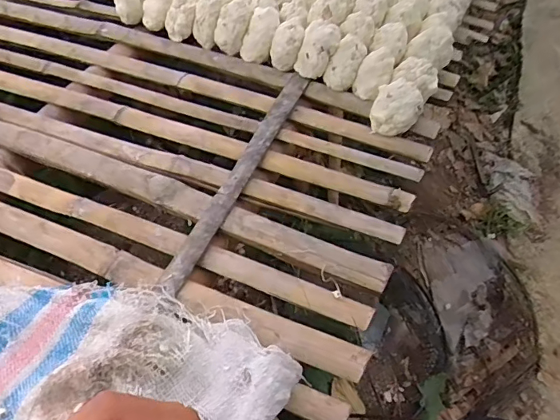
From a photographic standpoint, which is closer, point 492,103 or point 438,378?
point 438,378

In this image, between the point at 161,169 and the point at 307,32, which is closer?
the point at 161,169

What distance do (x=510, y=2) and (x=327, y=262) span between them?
218.1cm

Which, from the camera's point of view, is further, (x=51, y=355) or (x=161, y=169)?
(x=161, y=169)

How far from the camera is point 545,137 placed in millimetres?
1781

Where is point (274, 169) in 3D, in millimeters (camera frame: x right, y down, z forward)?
(-9, -65, 755)

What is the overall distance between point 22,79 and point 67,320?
0.523 metres

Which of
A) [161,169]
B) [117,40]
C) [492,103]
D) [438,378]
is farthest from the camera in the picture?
[492,103]

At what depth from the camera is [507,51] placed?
2032 millimetres

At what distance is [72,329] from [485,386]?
114.1 cm

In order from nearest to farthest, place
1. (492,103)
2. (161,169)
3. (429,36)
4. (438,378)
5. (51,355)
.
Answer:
(51,355) < (161,169) < (429,36) < (438,378) < (492,103)

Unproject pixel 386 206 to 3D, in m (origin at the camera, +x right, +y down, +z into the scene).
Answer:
(0.158, -0.005, 0.697)

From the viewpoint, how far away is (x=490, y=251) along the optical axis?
4.929 ft

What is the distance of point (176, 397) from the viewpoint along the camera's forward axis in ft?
1.740

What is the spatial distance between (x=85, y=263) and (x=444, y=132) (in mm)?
1486

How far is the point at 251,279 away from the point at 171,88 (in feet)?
1.400

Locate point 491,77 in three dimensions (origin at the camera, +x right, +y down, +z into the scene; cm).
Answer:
(88.8, -55.5, 195.5)

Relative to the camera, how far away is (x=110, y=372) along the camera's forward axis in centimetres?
51.6

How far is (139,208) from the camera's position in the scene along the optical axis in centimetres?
70.0

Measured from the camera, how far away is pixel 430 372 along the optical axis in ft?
4.277

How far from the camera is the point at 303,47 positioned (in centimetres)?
83.4

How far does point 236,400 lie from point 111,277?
23.7cm

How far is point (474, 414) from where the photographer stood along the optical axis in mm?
1261
